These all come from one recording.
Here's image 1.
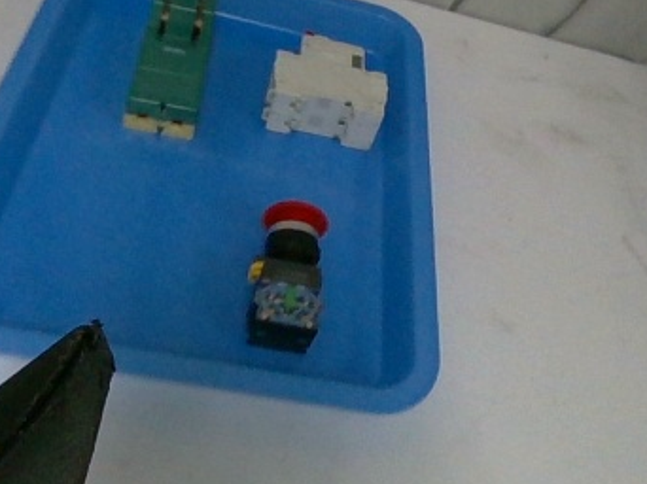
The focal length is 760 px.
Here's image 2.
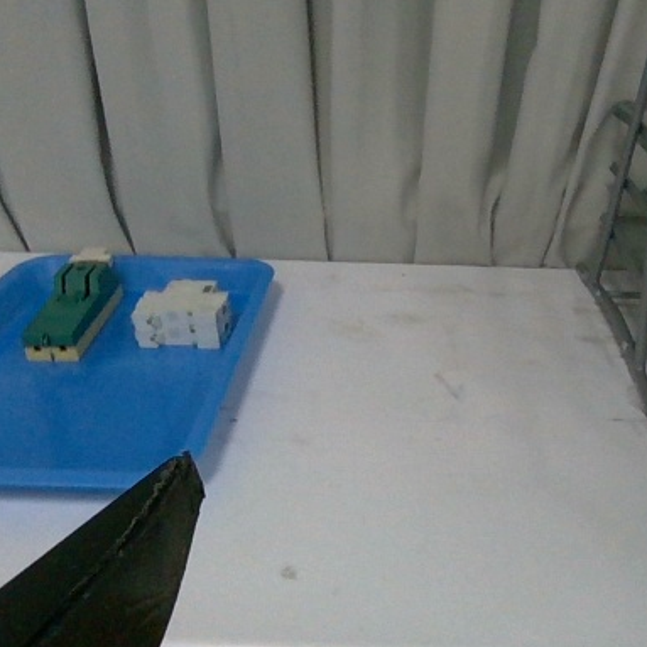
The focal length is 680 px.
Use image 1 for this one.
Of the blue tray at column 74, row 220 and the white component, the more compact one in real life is the white component.
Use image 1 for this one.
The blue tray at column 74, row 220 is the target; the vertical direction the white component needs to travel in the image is down.
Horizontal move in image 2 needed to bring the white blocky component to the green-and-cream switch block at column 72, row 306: left.
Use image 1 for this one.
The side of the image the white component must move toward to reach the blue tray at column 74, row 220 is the left.
